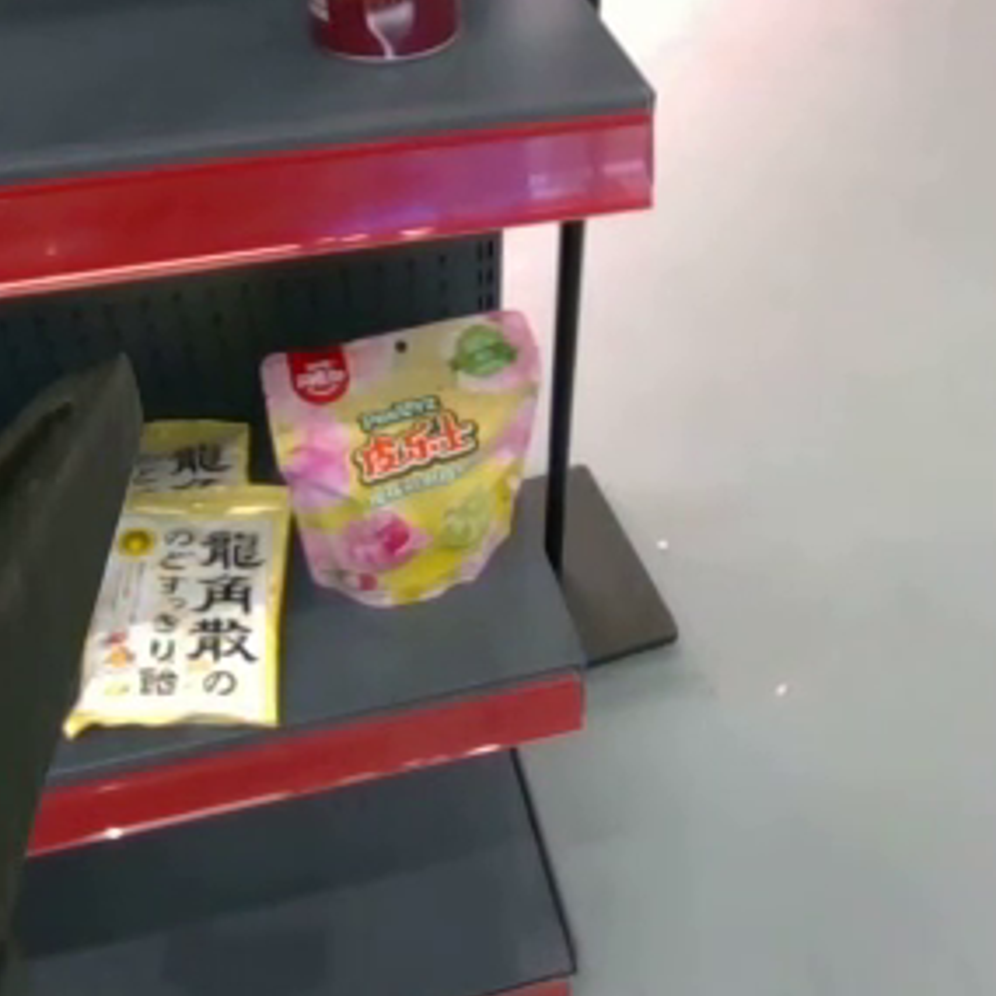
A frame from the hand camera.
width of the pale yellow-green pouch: 166 mm
